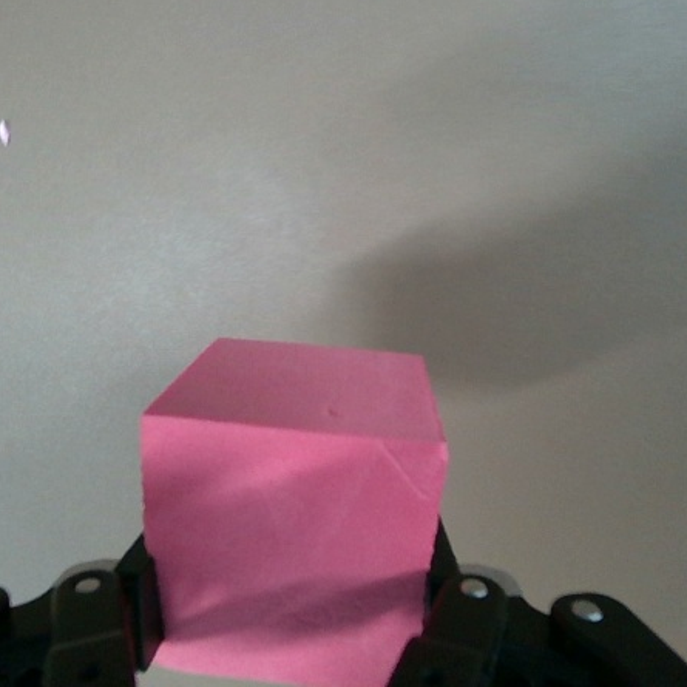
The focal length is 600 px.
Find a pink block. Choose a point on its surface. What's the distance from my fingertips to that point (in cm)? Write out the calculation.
Where the fingertips would meet: pixel (299, 549), depth ≈ 16.4 cm
Pink block: pixel (295, 459), depth ≈ 11.4 cm
Forward = object depth - fingertip depth = 11.4 - 16.4 = -5.0 cm
Right of the fingertips ≈ 0.2 cm
Down from the fingertips ≈ -3.6 cm
Total distance = sqrt(forward^2 + right^2 + down^2) = sqrt((-5.0)^2 + 0.2^2 + (-3.6)^2) = 6.2 cm
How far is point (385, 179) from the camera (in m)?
0.250
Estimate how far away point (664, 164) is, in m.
0.240
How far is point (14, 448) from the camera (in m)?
0.294
